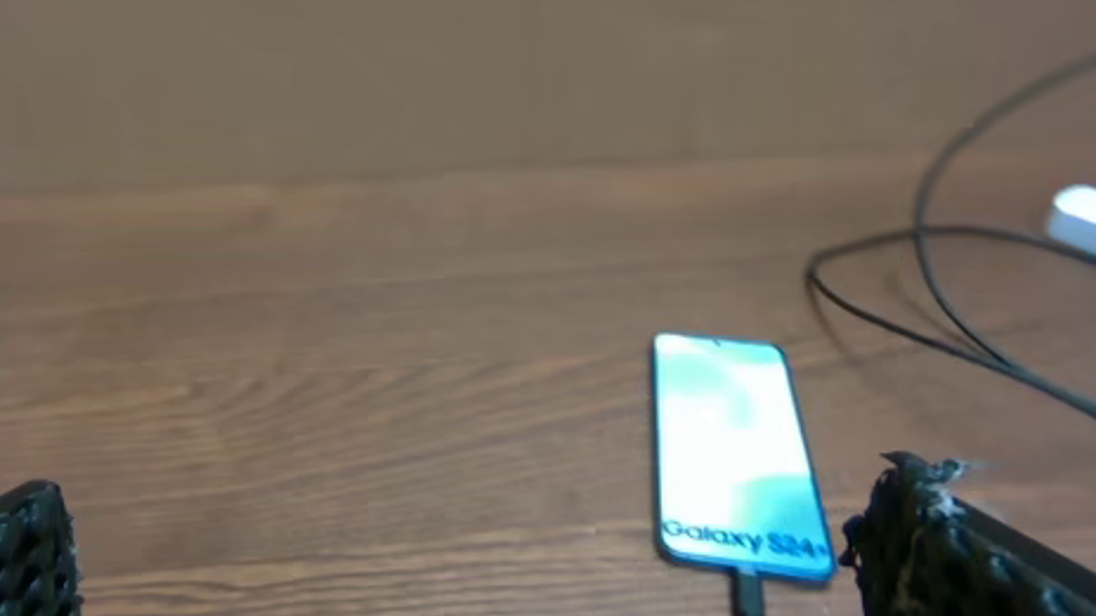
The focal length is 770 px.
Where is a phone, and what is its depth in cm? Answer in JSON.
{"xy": [740, 520], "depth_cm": 35.0}
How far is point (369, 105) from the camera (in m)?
0.632
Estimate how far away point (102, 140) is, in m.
0.618
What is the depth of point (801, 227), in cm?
58.5
